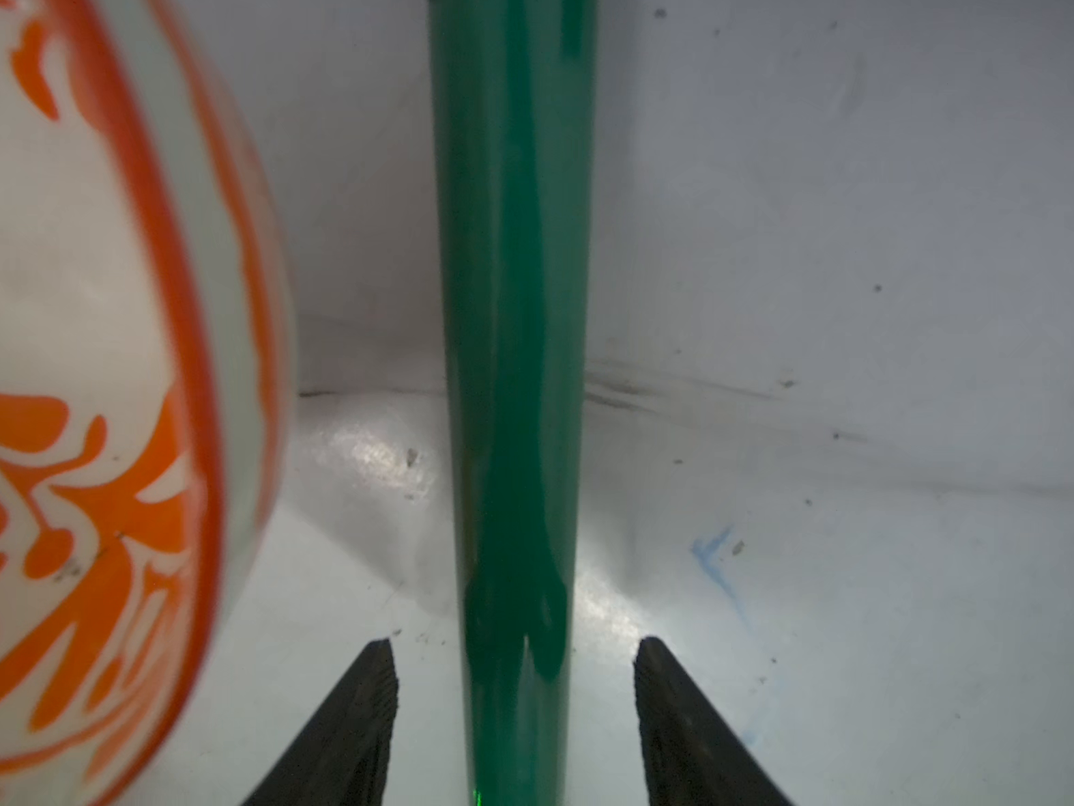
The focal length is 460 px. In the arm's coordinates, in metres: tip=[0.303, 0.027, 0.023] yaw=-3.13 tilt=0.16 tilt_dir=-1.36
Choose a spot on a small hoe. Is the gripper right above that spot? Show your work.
Small hoe: at (510, 342)
Going straight down, the gripper lands at: (497, 637)
Gap right in the image ≈ 0.003 m
Gap up in the image ≈ 0.061 m
Image right, in the arm's axes = (cos(yaw), sin(yaw)) = (cos(-3.13), sin(-3.13)) = (-1.000, -0.012)
Image up, in the arm's axes = (-sin(yaw), cos(yaw)) = (0.012, -1.000)
Move = gap right × image right + gap up × image up = 0.003 × (-1.000, -0.012) + 0.061 × (0.012, -1.000) = (-0.002, -0.061) m
Target = tip + move = (0.303, 0.027) + (-0.002, -0.061) = (0.301, -0.034) m
Length of the move = √((-0.002)² + (-0.061)²) = 0.061 m
Lined up (within 0.02 m)? 0.061 ≥ 0.02, so no
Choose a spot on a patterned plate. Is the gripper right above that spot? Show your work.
Patterned plate: at (31, 356)
Going straight down, the gripper lands at: (497, 637)
Gap right in the image ≈ -0.091 m
Gap up in the image ≈ 0.057 m
Image right, in the arm's axes = (cos(yaw), sin(yaw)) = (cos(-3.13), sin(-3.13)) = (-1.000, -0.012)
Image up, in the arm's axes = (-sin(yaw), cos(yaw)) = (0.012, -1.000)
Move = gap right × image right + gap up × image up = -0.091 × (-1.000, -0.012) + 0.057 × (0.012, -1.000) = (0.092, -0.056) m
Target = tip + move = (0.303, 0.027) + (0.092, -0.056) = (0.395, -0.029) m
Length of the move = √(0.092² + (-0.056)²) = 0.108 m
Lined up (within 0.02 m)? 0.108 ≥ 0.02, so no
